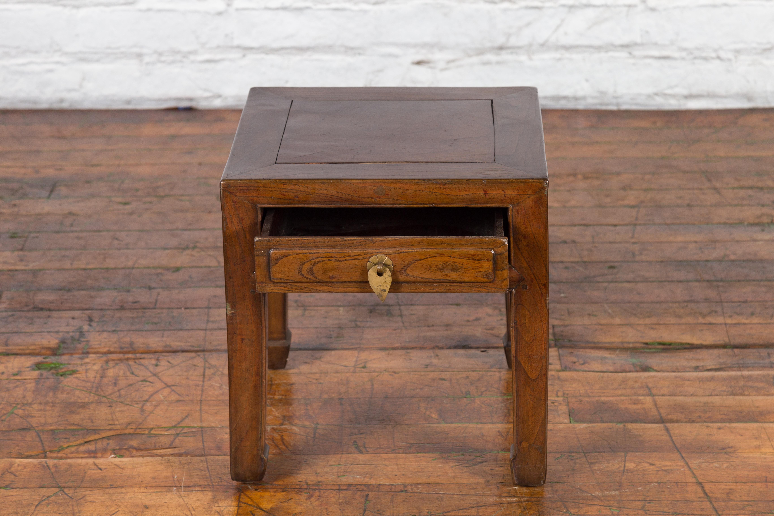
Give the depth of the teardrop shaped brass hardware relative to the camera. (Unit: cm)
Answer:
161cm
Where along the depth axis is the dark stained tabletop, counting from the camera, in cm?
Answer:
173cm
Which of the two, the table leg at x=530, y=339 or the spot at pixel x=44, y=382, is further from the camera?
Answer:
The spot at pixel x=44, y=382
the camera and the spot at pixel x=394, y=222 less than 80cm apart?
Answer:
No
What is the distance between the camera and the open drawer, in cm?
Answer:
172cm
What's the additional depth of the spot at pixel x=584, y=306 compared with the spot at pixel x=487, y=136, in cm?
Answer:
49cm
